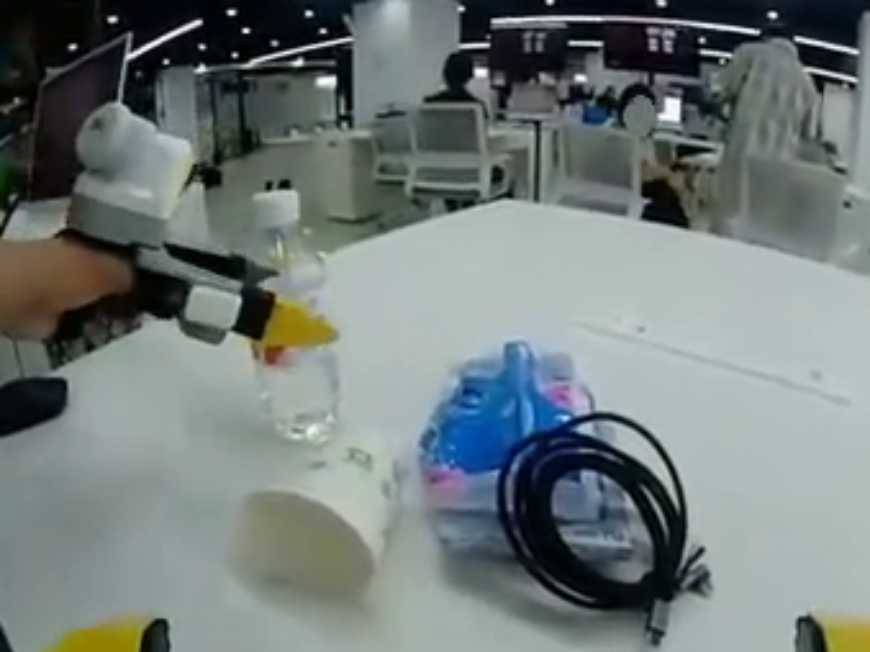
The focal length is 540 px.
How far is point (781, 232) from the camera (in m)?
2.256
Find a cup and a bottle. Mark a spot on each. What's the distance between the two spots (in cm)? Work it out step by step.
Cup: at (311, 532), depth ≈ 25.1 cm
Bottle: at (296, 376), depth ≈ 34.8 cm
Difference across the image ≈ 9.0 cm
Depth difference = 34.8 − 25.1 = 9.7 cm
Straight-line distance = √(difference across the image² + depth difference²) = √(9.0² + 9.7²) = 13.2 cm
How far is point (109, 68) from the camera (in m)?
0.502
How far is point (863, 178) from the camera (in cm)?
401.9
